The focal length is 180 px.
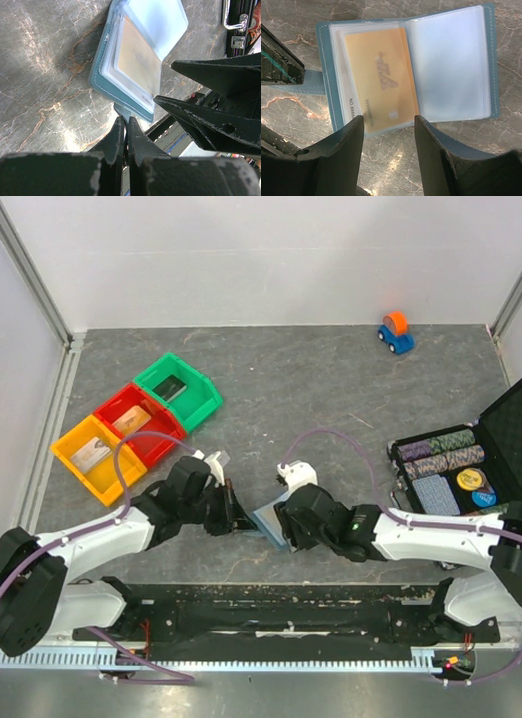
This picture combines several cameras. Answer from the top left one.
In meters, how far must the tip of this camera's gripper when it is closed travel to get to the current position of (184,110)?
0.059

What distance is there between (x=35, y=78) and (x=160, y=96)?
118mm

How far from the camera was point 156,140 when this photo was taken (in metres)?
0.308

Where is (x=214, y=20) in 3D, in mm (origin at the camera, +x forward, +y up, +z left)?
(321, 141, -153)

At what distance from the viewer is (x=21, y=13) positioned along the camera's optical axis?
11.4 cm

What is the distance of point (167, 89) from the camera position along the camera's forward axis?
28.0 cm

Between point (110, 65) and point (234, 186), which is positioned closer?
point (234, 186)

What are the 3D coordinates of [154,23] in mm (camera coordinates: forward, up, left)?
(191, 81, -26)

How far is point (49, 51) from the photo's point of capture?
13.4cm

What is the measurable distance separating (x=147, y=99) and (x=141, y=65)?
36 millimetres

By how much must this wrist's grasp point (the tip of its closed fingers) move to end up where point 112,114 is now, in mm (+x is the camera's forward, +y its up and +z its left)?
(58, 0, 18)

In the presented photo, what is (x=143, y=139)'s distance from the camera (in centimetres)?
9.5

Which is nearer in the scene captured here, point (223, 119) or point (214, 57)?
point (223, 119)

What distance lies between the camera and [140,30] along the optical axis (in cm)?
18.3

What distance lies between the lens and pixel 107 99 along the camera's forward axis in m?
0.194

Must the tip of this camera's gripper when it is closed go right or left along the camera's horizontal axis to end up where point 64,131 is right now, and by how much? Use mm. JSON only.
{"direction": "left", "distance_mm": 60}

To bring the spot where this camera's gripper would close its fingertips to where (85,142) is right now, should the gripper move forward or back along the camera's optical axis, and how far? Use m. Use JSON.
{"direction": "forward", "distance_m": 0.041}

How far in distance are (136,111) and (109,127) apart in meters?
0.054

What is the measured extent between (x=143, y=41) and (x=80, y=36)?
70mm

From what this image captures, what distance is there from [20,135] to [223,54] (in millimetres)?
431

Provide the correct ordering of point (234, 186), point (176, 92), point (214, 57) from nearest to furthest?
point (234, 186) → point (176, 92) → point (214, 57)

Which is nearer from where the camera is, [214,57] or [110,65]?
[110,65]

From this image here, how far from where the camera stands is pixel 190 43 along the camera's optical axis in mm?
286

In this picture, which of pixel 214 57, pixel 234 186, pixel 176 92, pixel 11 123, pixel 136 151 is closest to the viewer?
pixel 234 186

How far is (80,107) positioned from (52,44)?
0.210 ft

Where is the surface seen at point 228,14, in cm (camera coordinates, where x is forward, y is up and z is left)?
(33.4, 15.7, -18.5)

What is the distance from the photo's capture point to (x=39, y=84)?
13.7 centimetres
